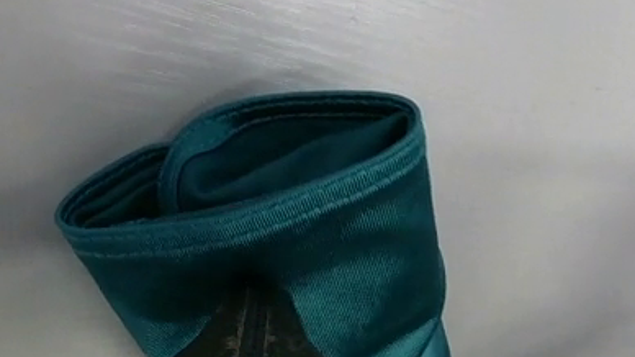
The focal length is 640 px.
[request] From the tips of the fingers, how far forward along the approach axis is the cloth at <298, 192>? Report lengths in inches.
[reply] 0.4 inches
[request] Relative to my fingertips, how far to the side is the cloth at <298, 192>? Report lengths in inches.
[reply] 0.3 inches right
